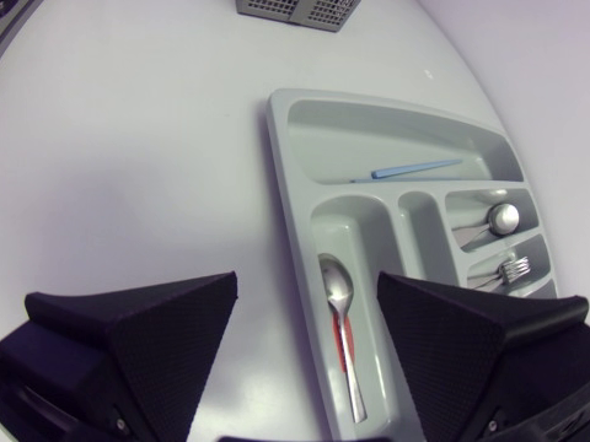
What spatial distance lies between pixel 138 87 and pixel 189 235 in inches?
5.19

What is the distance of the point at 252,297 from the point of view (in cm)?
16.9

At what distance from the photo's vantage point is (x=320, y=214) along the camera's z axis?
18.8 cm

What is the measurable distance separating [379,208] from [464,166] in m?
0.228

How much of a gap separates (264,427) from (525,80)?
74.8 cm

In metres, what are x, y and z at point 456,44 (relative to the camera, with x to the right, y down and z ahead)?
(0.436, -0.479, 0.555)

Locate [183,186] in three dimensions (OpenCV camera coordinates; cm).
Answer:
(-7.4, -2.3, 17.5)

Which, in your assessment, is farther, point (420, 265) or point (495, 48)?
point (495, 48)

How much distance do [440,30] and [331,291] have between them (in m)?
0.816

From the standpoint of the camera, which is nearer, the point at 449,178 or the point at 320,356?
the point at 320,356

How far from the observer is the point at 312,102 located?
199 millimetres

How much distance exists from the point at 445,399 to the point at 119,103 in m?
0.252

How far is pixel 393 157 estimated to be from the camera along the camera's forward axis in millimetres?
262

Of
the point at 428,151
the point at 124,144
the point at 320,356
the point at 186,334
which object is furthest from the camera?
the point at 428,151

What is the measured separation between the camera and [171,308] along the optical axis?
0.063 m

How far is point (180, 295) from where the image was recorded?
0.223 ft

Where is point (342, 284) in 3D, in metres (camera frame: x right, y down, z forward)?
(0.031, 0.043, 0.183)

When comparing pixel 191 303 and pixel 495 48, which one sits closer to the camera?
pixel 191 303

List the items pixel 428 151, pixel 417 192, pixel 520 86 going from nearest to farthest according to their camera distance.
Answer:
pixel 417 192 < pixel 428 151 < pixel 520 86

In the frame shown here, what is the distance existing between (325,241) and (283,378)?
3.92 inches

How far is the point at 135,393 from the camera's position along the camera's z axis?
4.6 centimetres

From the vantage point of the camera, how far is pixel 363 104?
21.2cm

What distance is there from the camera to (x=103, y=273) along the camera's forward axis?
13.7 cm
